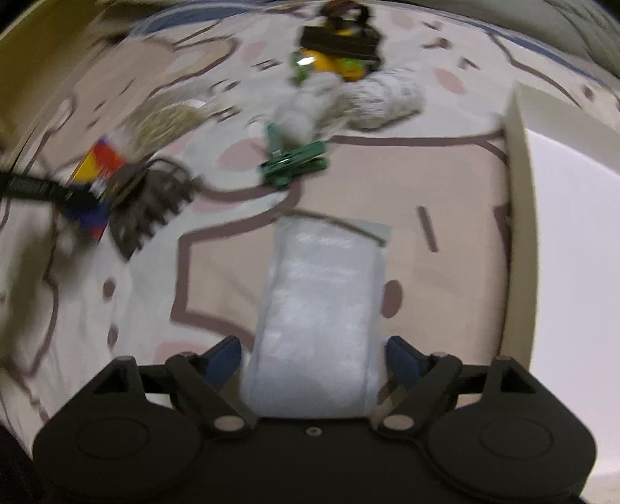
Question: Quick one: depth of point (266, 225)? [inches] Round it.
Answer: Its depth is about 8 inches.

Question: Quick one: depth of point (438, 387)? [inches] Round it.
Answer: Its depth is about 3 inches.

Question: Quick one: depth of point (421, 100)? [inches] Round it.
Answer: Its depth is about 8 inches.

